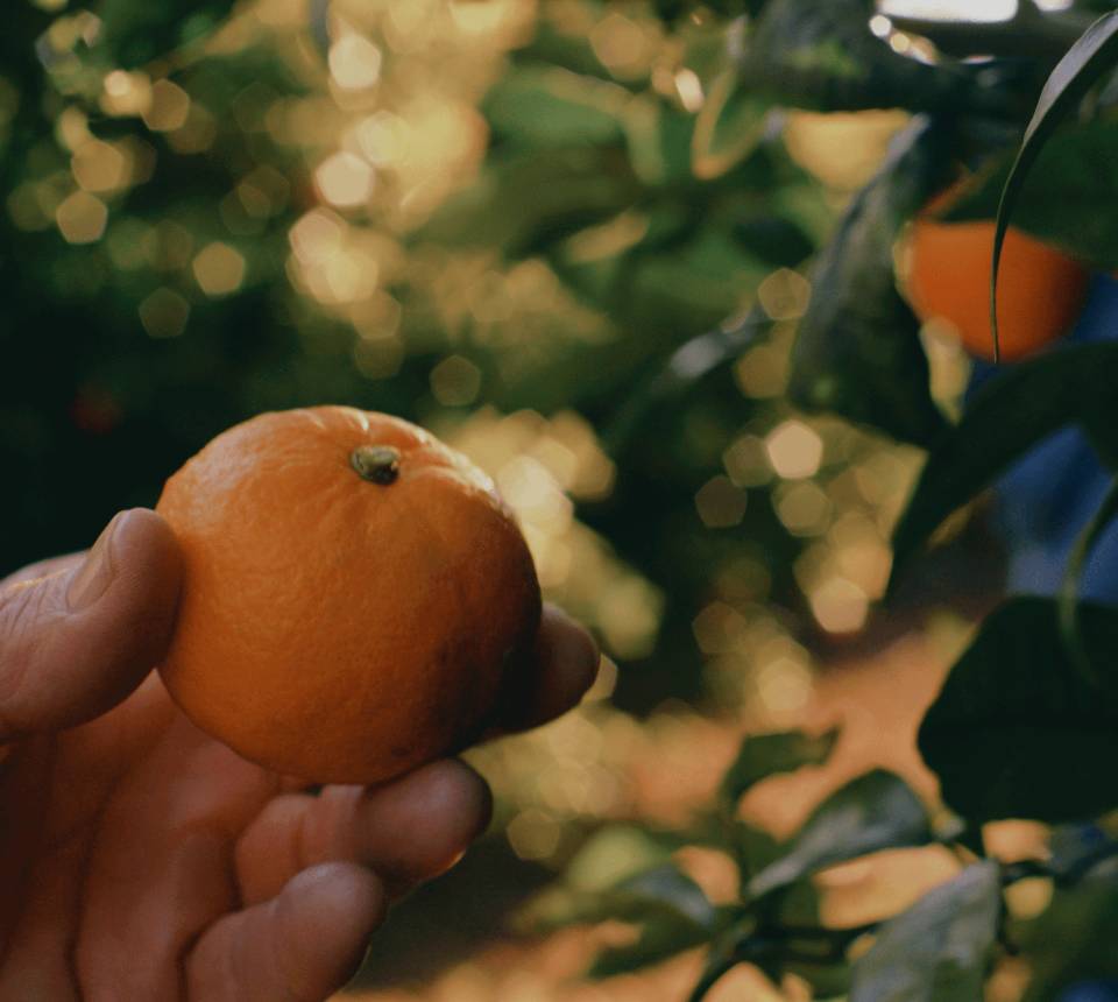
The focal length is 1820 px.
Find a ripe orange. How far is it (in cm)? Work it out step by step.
Location: (345, 595)
Endpoints: (212, 442), (471, 739)
Apparent size = sqrt((471 - 212)**2 + (739 - 442)**2) = 394 px
Physical size ~ 5.8 cm
Distance from the camera = focal length * physical size / apparent size = 1820 * 5.8 / 394 = 26.8 cm
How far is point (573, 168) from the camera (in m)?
0.370
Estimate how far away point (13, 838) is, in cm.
31.2
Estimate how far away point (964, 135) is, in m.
0.284
